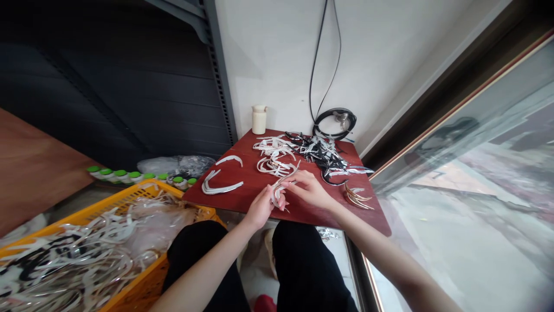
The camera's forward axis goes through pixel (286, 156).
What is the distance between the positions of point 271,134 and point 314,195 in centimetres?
53.2

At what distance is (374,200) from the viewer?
44.7cm

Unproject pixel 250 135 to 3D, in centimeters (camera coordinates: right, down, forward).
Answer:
(-18.9, -14.5, 71.4)

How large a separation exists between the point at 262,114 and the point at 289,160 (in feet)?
1.01

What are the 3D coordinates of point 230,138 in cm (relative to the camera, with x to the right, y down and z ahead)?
(-32.0, -14.0, 78.5)

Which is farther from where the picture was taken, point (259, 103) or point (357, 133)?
point (357, 133)

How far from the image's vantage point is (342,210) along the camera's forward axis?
28.6cm

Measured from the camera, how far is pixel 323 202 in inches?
11.44

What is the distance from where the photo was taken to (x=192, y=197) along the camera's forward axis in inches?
15.06

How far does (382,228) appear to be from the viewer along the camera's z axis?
37.2 cm

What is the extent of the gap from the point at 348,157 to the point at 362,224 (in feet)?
1.44

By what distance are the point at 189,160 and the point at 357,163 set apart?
3.350ft

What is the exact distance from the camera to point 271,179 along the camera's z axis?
46.4cm

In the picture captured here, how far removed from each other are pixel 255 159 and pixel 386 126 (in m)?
0.61

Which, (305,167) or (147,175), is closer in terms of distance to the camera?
(305,167)

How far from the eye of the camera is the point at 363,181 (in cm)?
51.1

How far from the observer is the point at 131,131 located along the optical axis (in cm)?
93.4

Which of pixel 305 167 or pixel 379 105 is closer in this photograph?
pixel 305 167

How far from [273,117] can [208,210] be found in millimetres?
640

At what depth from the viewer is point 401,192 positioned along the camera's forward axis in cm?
126.7

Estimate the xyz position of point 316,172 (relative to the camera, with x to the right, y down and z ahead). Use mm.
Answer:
(116, 80, 521)

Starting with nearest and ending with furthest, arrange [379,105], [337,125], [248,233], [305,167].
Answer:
[248,233]
[305,167]
[379,105]
[337,125]

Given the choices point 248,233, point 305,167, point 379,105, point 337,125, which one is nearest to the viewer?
point 248,233
